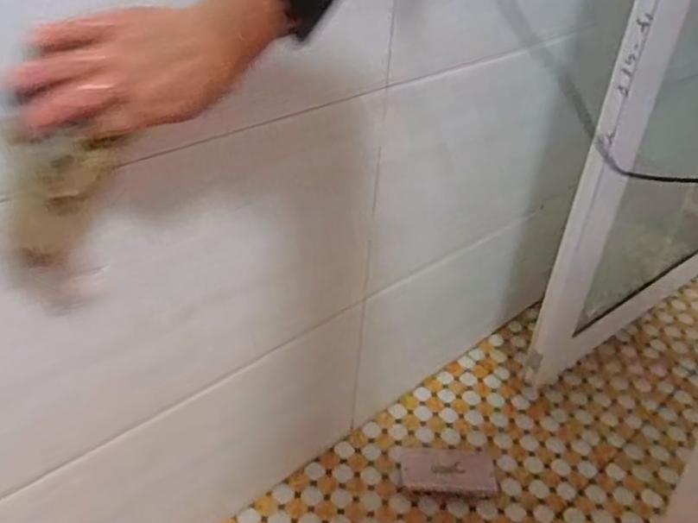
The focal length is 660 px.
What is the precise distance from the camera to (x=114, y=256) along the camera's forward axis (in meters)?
0.567

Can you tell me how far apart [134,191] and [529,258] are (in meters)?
0.808

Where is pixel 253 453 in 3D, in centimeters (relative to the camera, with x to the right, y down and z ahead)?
(-12.9, 26.0, 89.5)

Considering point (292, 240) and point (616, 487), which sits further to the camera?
point (616, 487)

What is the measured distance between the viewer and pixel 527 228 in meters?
1.149

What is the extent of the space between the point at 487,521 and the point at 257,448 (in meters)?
0.345

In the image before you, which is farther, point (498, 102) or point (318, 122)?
point (498, 102)

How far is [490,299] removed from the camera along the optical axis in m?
1.173

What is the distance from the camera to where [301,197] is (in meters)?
0.721

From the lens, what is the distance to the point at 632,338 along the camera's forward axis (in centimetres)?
126.0

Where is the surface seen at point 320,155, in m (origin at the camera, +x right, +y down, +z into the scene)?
(-0.031, -0.113, 0.709)

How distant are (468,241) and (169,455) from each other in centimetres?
52.9

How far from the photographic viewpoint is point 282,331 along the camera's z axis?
31.42 inches

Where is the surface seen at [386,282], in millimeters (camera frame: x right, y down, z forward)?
(52, 29, 908)

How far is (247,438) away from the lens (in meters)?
0.872

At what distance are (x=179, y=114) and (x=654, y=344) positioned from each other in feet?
3.536

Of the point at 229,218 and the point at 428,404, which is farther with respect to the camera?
the point at 428,404

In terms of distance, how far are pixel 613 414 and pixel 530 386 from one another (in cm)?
14.4

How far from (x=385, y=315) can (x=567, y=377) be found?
1.393 feet

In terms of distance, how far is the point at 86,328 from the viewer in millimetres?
596

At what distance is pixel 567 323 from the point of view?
1.073 metres

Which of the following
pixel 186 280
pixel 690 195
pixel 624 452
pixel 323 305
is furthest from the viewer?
pixel 690 195

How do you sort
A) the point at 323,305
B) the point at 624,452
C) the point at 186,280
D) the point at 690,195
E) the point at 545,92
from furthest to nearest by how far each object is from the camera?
the point at 690,195, the point at 624,452, the point at 545,92, the point at 323,305, the point at 186,280
